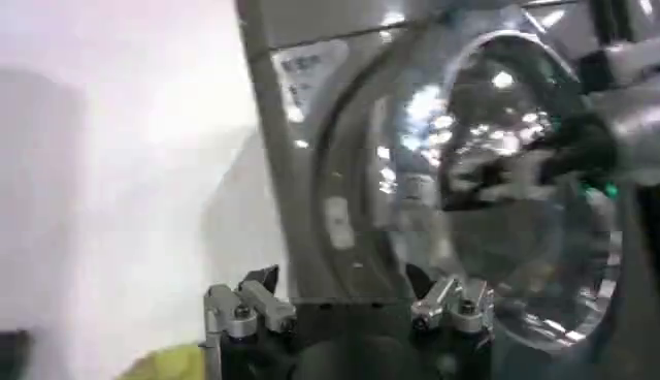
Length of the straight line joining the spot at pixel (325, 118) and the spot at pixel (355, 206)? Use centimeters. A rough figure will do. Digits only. 15
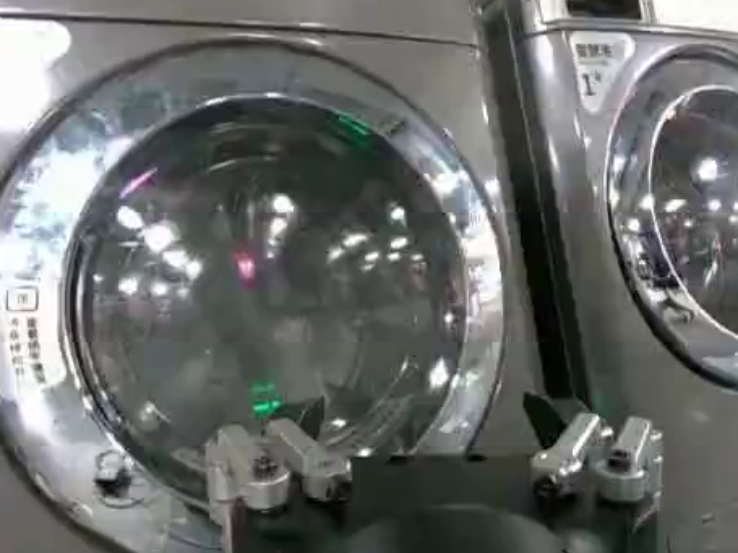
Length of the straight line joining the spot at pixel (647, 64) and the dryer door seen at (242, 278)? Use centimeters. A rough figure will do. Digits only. 67
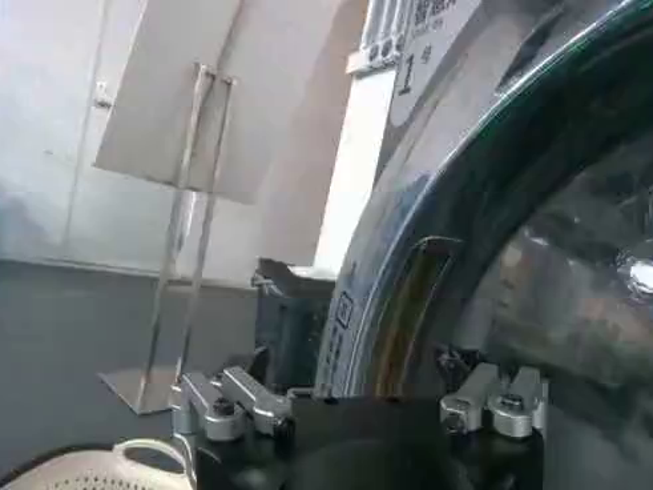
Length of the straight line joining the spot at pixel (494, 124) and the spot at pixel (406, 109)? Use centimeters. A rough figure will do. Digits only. 13
